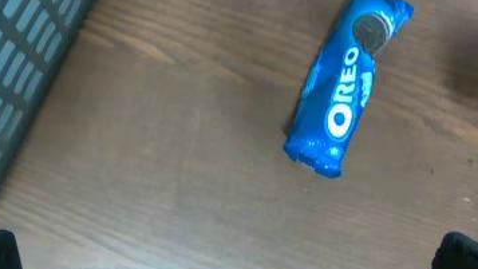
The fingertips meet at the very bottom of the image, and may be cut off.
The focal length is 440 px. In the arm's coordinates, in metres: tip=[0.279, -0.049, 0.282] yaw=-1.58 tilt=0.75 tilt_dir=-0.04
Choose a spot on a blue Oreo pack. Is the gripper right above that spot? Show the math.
Blue Oreo pack: at (335, 94)
Spot straight below the gripper: (210, 238)
Offset right in the image ≈ 0.107 m
Offset up in the image ≈ 0.124 m
Image right, in the arm's axes = (cos(yaw), sin(yaw)) = (cos(-1.58), sin(-1.58)) = (-0.009, -1.000)
Image up, in the arm's axes = (-sin(yaw), cos(yaw)) = (1.000, -0.009)
Move = offset right × image right + offset up × image up = 0.107 × (-0.009, -1.000) + 0.124 × (1.000, -0.009) = (0.123, -0.108) m
Goal = tip + move = (0.279, -0.049) + (0.123, -0.108) = (0.402, -0.157) m
Length of the move = √(0.123² + (-0.108)²) = 0.164 m
Lined up (within 0.02 m)? 0.164 ≥ 0.02, so no
